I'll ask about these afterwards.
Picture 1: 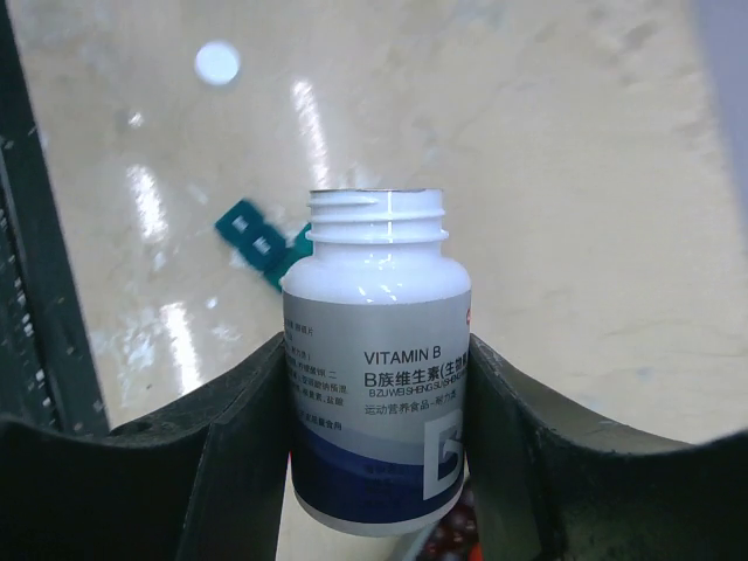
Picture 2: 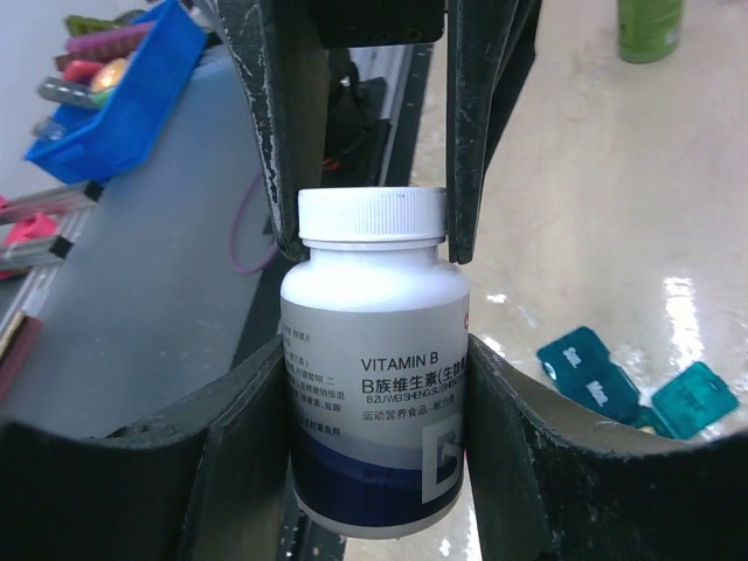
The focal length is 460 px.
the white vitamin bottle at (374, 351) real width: 0.045 m.
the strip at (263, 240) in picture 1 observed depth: 0.406 m.
